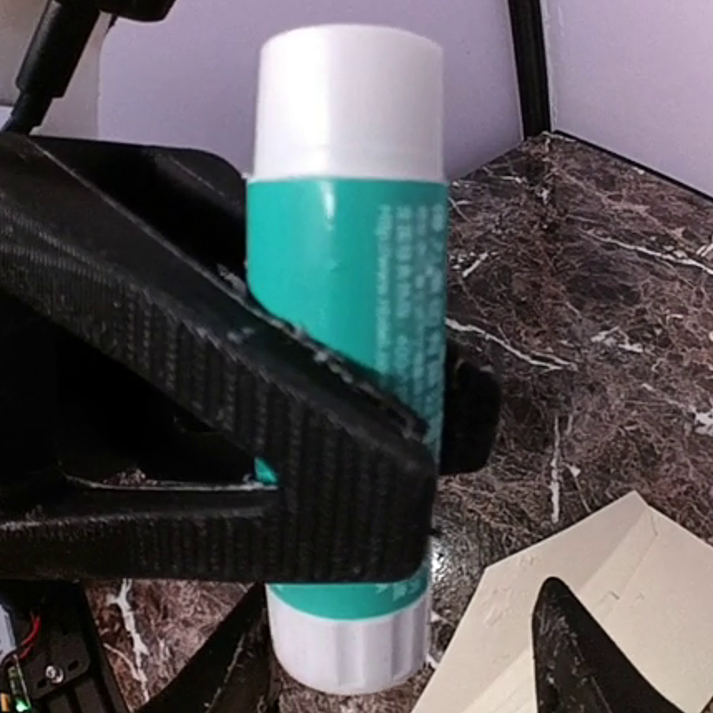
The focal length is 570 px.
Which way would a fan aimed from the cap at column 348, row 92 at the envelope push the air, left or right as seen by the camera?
right
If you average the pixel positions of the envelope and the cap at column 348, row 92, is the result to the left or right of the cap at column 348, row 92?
right
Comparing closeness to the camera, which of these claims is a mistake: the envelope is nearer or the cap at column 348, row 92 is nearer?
the envelope is nearer
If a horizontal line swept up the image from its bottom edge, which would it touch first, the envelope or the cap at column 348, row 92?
the envelope
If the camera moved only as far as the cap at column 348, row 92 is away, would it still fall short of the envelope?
yes
